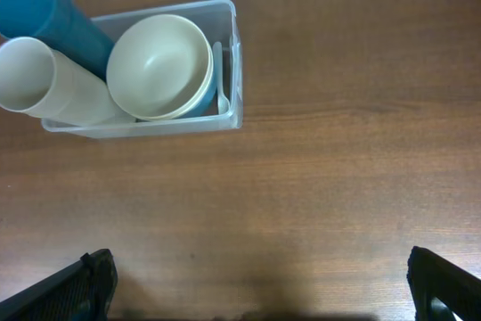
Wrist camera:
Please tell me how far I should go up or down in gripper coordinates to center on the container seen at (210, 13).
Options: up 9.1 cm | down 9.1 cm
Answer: up 9.1 cm
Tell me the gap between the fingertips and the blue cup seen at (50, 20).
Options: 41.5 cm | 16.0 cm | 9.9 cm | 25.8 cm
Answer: 41.5 cm
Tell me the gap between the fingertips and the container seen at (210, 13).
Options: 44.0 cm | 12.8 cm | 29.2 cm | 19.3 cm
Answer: 44.0 cm
